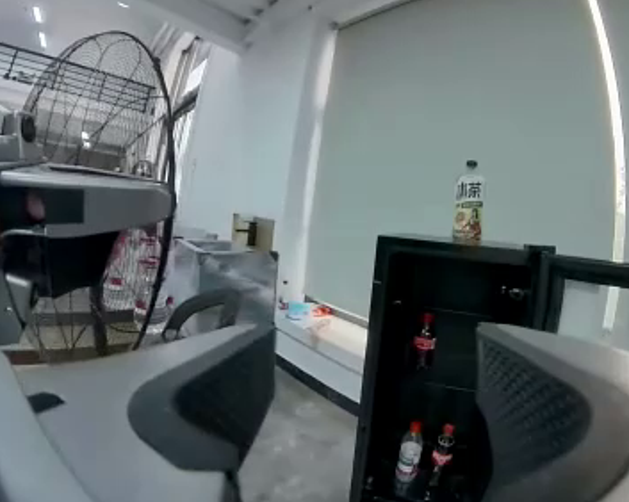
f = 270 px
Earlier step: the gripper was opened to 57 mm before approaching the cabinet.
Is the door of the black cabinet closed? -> No, the black cabinet's door is open.
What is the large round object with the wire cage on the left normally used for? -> Blowing air to cool people
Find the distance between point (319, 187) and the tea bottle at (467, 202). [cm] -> 147 centimetres
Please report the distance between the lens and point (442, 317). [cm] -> 73 centimetres
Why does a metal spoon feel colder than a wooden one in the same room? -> Metal conducts heat away from your hand faster than wood does.
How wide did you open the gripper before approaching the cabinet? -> I opened the gripper to 57 mm.
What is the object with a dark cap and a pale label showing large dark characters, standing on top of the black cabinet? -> A bottle of tea
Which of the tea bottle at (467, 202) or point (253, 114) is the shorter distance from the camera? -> the tea bottle at (467, 202)
